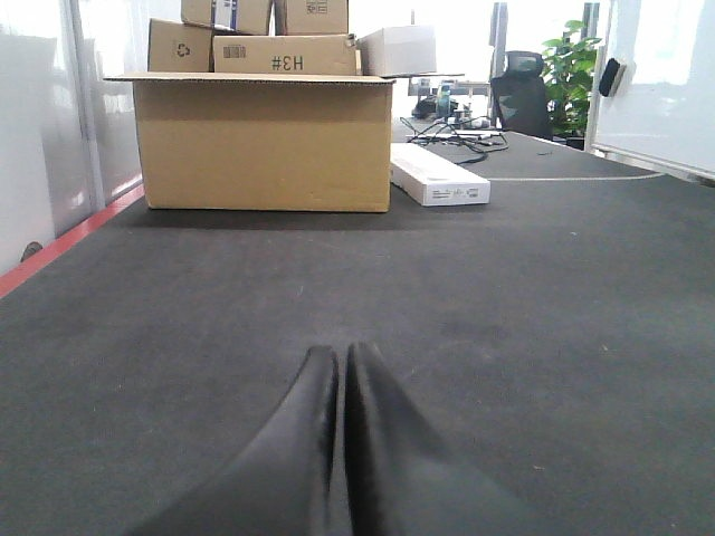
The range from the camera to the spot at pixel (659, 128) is 1.509 meters.
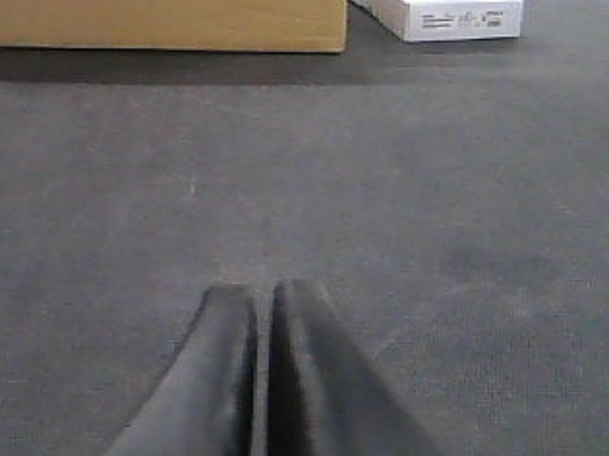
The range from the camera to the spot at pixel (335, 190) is 0.667 meters.
